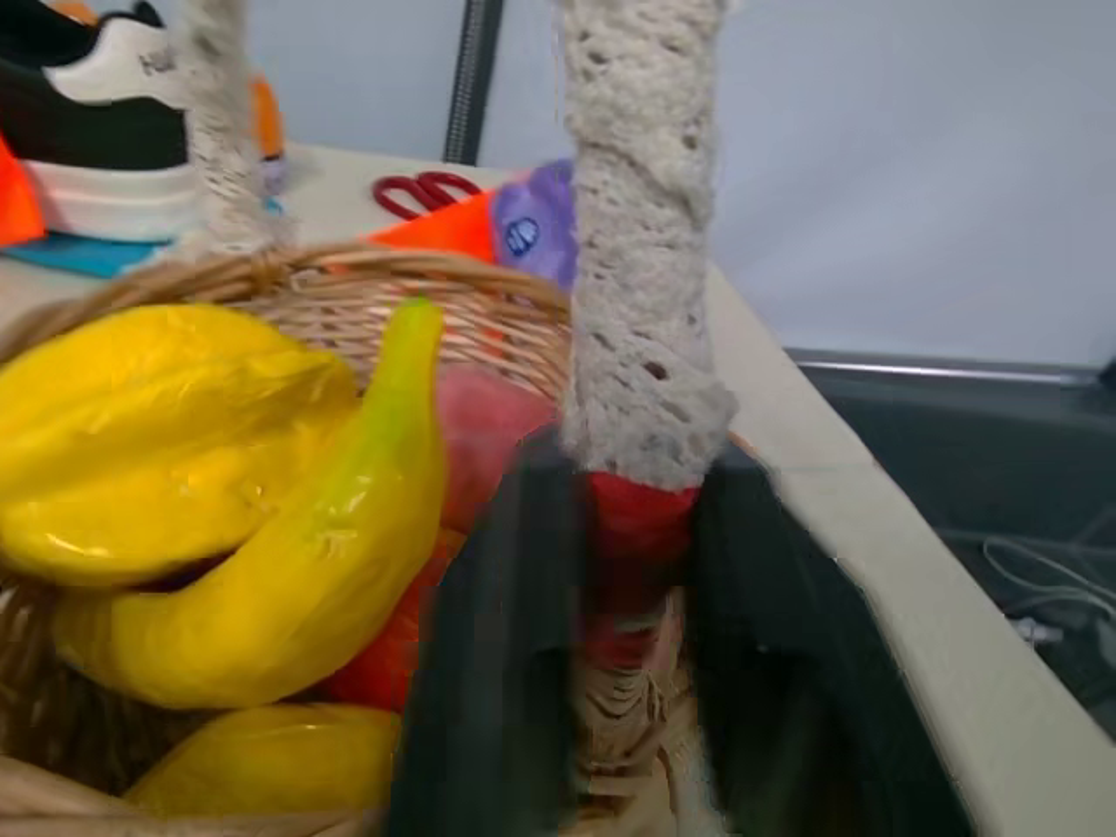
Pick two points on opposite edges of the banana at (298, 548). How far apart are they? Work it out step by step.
Actual span ≈ 8.3 cm
Edges: (129, 695), (439, 427)
Span in pixels = sqrt((439 - 129)^2 + (695 - 427)^2) = 410 px
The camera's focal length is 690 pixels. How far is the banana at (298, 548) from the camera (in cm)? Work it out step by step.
Depth = focal length * actual span / span in pixels = 690 * 8.3 / 410 = 14.0 cm
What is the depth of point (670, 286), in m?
0.07
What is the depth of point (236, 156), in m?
0.20
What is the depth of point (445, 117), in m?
0.77
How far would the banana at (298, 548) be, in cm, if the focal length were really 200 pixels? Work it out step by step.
Depth = focal length * actual span / span in pixels = 200 * 8.3 / 410 = 4.0 cm
